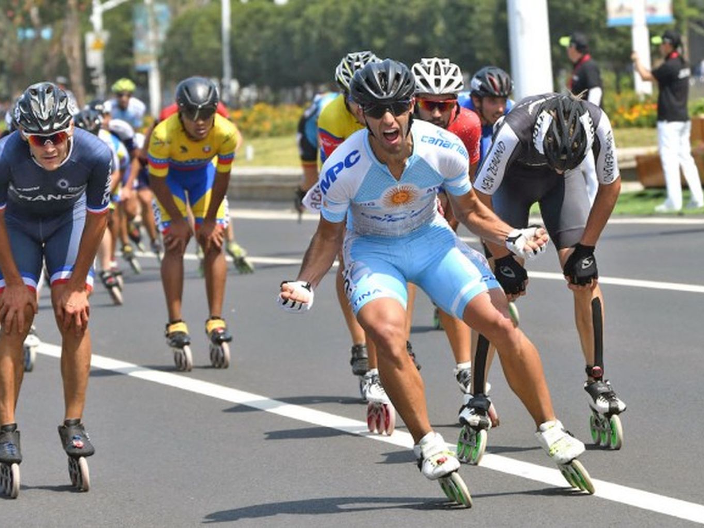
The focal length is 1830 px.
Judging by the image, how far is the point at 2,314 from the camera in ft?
28.9

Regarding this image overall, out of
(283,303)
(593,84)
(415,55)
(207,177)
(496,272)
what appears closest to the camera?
(283,303)

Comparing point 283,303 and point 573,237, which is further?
point 573,237

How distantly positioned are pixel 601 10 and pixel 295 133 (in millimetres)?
21050

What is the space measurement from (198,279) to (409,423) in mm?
11326

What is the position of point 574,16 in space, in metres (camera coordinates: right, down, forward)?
(7.81, -8.69, 64.25)

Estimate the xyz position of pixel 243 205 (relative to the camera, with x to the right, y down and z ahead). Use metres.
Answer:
(-1.84, -0.98, 30.86)

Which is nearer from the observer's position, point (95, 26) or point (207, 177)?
point (207, 177)

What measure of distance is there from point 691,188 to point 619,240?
2592mm

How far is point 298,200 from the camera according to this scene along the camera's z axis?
69.9ft

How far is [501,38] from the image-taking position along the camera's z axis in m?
64.5

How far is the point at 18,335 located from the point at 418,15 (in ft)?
219

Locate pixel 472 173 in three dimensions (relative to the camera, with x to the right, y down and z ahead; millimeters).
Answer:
(727, -544, 11021)

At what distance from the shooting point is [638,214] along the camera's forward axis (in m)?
21.7

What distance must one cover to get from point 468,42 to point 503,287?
60.6m

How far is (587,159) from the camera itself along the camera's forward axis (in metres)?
14.7

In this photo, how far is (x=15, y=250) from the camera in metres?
9.08

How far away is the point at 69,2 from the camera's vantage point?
63429mm

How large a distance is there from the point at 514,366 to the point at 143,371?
5172 millimetres

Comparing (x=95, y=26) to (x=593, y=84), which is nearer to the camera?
(x=593, y=84)

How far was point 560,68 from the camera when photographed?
6768 cm

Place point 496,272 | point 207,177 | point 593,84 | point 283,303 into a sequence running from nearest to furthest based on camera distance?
point 283,303 → point 496,272 → point 207,177 → point 593,84

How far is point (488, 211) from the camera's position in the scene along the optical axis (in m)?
8.29
